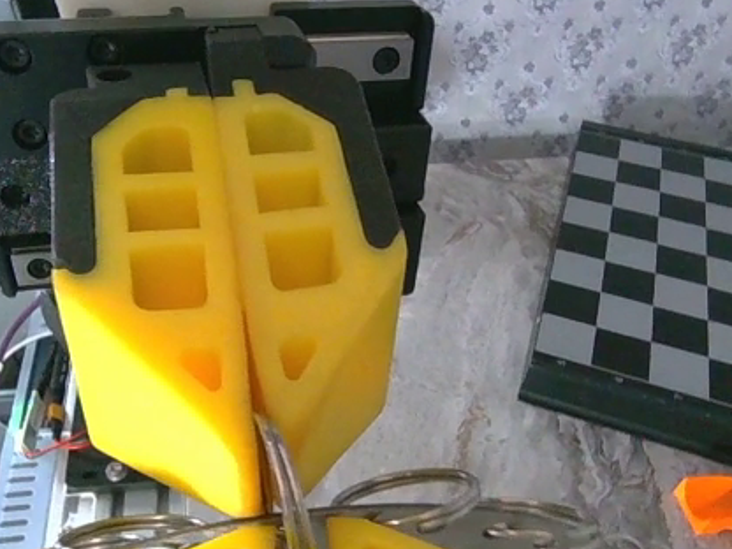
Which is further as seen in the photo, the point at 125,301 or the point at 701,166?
the point at 701,166

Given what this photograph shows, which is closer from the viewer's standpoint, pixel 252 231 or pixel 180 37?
pixel 252 231

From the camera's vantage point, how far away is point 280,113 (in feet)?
0.373

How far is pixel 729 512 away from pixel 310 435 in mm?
461

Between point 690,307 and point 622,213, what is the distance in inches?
4.59

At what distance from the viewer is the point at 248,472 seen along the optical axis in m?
0.084

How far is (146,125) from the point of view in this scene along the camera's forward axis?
107 mm

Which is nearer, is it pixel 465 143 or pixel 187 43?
pixel 187 43

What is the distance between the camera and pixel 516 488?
47.6 centimetres

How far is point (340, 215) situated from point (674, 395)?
0.457 meters

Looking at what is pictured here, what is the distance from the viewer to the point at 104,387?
0.307ft

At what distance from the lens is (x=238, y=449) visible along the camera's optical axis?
8.3 centimetres

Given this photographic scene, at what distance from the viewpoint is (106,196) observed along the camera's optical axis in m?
0.098

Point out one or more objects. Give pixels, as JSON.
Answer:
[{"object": "keyring", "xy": [284, 488]}]

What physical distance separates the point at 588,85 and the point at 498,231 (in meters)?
0.236

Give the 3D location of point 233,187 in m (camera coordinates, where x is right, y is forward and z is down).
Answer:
(-0.020, 0.103, -0.013)

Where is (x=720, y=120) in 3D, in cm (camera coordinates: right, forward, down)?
(41.9, 86.3, -18.2)

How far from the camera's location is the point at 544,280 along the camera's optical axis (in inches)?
22.91
